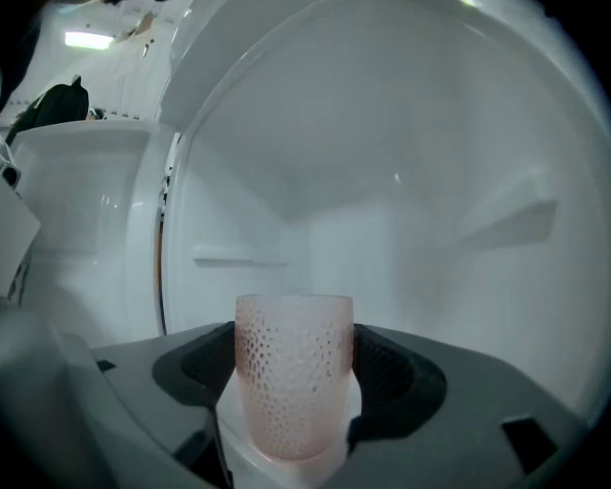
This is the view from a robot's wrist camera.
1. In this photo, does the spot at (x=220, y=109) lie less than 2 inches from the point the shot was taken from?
No
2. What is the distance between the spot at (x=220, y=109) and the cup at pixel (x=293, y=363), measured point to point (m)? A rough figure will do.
0.22
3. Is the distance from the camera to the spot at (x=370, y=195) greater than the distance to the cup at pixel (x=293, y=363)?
Yes
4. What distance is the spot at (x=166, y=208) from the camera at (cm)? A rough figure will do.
12
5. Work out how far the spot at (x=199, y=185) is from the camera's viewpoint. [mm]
145
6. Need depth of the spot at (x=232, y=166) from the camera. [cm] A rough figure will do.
18
